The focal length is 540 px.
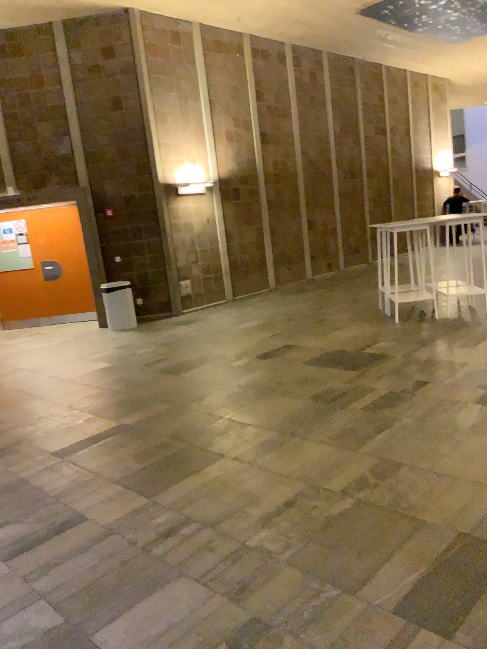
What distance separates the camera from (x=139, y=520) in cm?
274

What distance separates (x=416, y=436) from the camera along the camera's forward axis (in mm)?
3297

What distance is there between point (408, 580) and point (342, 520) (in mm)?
481

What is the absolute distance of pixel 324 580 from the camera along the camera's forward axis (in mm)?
2129

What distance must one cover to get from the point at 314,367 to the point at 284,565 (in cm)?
278

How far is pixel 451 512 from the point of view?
97.3 inches

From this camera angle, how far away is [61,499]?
3.05 meters

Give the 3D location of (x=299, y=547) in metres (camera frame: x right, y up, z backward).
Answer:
(0.25, -1.01, -2.35)

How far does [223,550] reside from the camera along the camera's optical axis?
7.90 feet

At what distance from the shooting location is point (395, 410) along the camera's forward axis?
3736 mm

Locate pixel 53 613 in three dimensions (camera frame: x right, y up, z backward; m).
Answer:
(-0.75, -1.18, -2.14)

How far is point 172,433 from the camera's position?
3.81m

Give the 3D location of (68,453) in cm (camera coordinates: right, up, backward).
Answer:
(-119, -93, -368)

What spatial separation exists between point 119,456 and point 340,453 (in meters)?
1.43

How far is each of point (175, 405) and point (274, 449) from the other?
1.25m

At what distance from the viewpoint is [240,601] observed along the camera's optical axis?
207 centimetres
